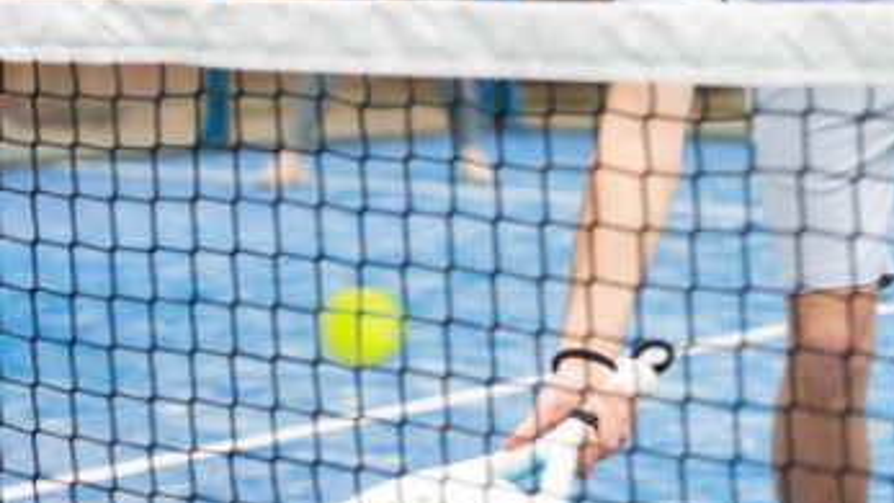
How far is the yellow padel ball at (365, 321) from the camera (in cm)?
462.9
